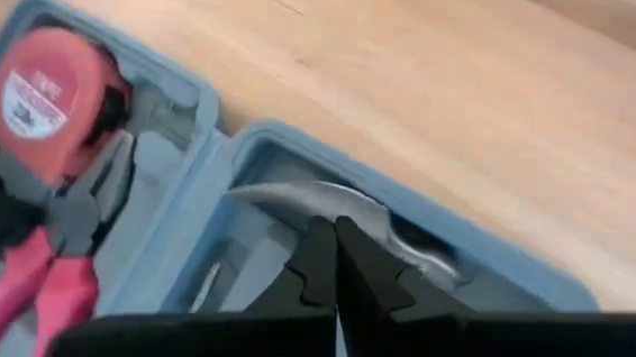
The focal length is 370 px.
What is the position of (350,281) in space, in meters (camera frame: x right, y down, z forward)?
(0.007, 0.023, 0.083)

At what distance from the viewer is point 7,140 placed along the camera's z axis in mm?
155

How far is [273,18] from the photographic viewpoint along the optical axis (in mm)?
155

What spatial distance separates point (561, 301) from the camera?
0.381 feet

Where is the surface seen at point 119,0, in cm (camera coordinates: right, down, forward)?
(-9.7, -8.7, 17.4)

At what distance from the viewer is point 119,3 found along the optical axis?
173 millimetres

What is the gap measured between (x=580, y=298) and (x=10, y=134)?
22.8cm

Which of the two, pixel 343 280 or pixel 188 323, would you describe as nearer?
pixel 188 323

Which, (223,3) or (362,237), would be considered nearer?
(362,237)

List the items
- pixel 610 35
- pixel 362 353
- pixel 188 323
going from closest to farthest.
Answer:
pixel 188 323
pixel 362 353
pixel 610 35

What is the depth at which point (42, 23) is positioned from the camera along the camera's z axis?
17.6 centimetres

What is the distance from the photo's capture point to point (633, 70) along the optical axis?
0.123m

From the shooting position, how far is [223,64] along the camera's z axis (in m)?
0.157

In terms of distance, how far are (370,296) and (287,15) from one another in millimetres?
127

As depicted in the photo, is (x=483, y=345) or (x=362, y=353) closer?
(x=483, y=345)

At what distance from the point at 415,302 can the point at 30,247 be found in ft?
0.537

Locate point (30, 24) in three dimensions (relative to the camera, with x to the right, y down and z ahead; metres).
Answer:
(-0.145, -0.078, 0.177)

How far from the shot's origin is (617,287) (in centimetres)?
11.6

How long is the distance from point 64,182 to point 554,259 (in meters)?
0.197

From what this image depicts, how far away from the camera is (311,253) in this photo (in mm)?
81

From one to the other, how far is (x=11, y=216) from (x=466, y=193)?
18.3 cm

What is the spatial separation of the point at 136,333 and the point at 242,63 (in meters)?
0.139

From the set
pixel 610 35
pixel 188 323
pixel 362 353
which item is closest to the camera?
pixel 188 323
